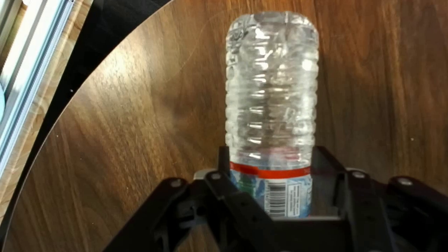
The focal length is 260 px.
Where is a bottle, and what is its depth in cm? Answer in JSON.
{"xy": [273, 37], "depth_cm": 14.2}
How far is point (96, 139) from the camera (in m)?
0.212
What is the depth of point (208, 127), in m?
0.217
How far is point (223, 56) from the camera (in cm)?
20.8
